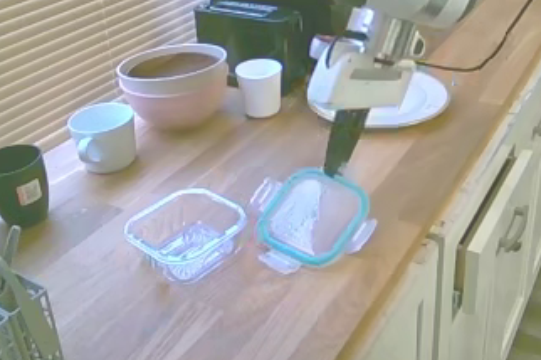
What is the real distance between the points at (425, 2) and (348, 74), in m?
0.14
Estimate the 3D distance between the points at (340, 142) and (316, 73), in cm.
12.3
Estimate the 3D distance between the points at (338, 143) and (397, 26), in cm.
17.5
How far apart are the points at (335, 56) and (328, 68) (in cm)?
1.6
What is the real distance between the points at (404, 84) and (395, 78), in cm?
2.7
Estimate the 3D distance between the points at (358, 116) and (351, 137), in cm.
2.9
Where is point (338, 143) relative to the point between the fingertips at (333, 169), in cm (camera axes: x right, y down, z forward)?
0.5, -3.5, -2.3
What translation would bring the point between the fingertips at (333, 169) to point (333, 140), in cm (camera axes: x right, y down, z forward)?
-0.1, -4.0, -1.9
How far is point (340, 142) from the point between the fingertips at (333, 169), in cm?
4.6
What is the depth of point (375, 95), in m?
0.87
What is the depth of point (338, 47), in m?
0.78
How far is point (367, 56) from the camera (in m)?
0.81
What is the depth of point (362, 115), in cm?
87.6
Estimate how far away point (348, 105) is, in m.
0.82
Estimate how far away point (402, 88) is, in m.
0.92
